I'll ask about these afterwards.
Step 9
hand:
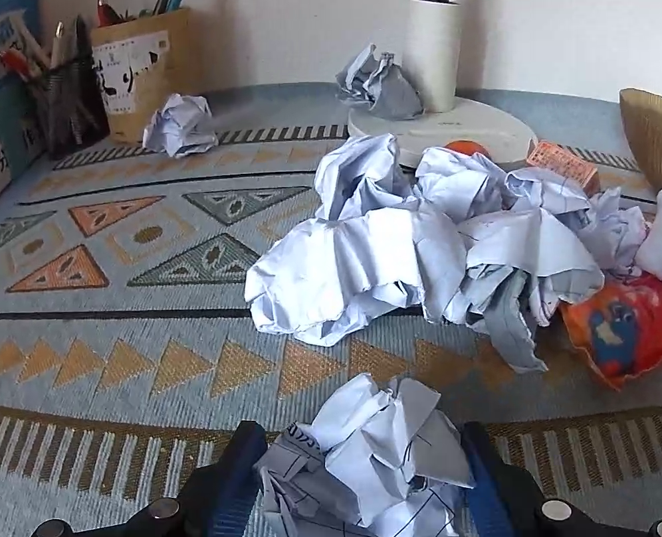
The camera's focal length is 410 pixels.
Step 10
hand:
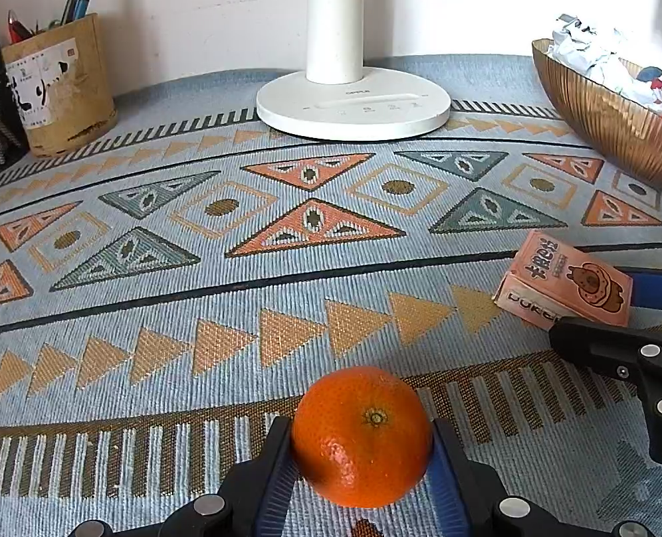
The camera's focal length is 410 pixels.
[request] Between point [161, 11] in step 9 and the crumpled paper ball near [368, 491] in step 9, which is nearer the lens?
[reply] The crumpled paper ball near [368, 491] in step 9 is nearer.
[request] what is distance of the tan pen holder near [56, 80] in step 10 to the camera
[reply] Close to 26.1 cm.
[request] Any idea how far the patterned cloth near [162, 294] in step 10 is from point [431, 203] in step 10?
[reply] Somewhere around 14.5 cm.
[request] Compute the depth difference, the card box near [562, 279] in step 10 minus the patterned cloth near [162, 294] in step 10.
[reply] Close to -2.6 cm.
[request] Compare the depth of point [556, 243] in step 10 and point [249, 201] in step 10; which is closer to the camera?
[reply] Point [556, 243] in step 10 is the nearer one.
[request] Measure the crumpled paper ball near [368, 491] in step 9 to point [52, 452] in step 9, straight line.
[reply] Around 13.0 cm, point to point.
